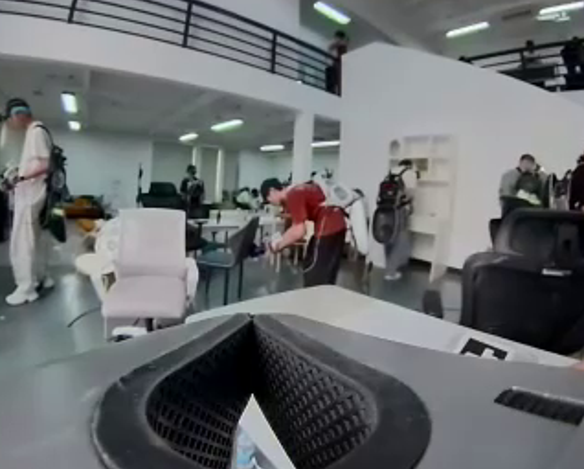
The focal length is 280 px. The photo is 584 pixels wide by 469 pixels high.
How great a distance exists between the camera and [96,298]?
2114 mm

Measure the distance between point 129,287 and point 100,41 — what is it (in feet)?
8.958

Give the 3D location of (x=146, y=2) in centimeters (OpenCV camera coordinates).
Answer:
(-174.1, -282.8, 237.4)

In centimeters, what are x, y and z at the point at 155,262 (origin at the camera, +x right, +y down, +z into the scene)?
(-87.3, 20.3, 168.0)

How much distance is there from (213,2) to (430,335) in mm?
4420

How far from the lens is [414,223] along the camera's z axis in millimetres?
3634

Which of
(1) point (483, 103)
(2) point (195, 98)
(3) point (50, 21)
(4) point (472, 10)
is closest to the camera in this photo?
(3) point (50, 21)

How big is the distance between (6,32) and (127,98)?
7.397 feet

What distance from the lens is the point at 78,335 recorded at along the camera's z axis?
155.5 centimetres

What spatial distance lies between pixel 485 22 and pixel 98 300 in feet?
30.386

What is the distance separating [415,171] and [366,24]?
4236 millimetres

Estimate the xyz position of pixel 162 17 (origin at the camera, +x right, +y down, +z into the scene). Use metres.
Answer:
(-1.567, -2.695, 2.564)

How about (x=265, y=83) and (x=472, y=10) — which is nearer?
(x=265, y=83)

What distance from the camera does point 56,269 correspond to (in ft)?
8.081

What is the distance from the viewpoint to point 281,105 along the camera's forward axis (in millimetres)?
3874

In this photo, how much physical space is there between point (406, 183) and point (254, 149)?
4.760 m

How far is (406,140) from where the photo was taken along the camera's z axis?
3.808 meters

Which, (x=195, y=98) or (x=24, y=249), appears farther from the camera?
(x=195, y=98)

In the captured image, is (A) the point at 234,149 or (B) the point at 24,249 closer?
(B) the point at 24,249

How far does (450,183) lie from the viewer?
3449 mm

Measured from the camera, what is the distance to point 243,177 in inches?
280.77

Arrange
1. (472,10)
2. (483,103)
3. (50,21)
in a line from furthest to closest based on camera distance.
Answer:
(472,10)
(483,103)
(50,21)

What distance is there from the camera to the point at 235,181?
7100 millimetres
